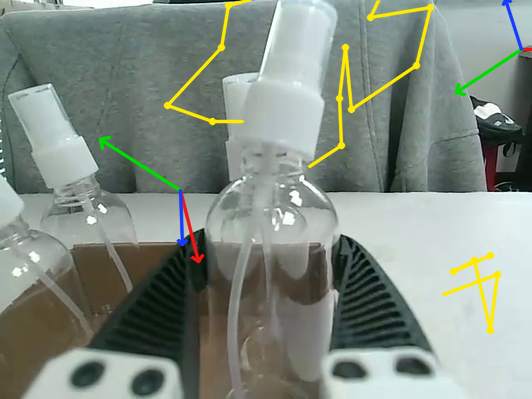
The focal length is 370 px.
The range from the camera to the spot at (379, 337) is 9 centimetres.
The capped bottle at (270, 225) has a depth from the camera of 12 centimetres.
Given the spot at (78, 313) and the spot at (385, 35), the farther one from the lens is the spot at (385, 35).
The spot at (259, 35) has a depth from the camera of 34 centimetres.
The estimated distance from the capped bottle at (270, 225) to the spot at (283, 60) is 5 centimetres.
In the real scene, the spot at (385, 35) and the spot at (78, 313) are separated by 33 centimetres, point to point.
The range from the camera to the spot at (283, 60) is 11 centimetres.
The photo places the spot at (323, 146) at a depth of 40 centimetres.
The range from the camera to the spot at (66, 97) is 40 centimetres.
